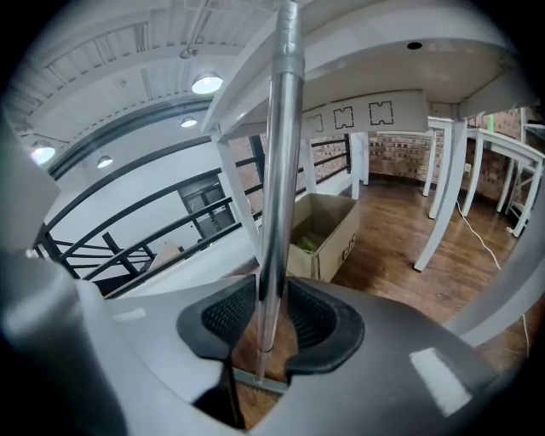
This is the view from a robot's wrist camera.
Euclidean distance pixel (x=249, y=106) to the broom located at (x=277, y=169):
23.1 cm
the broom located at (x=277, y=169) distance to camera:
7.5 cm
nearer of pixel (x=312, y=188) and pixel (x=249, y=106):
pixel (x=249, y=106)
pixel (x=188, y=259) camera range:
70.4 cm
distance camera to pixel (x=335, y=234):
45.9 cm
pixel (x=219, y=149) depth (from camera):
43.4 cm
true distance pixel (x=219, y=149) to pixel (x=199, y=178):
25.6 cm
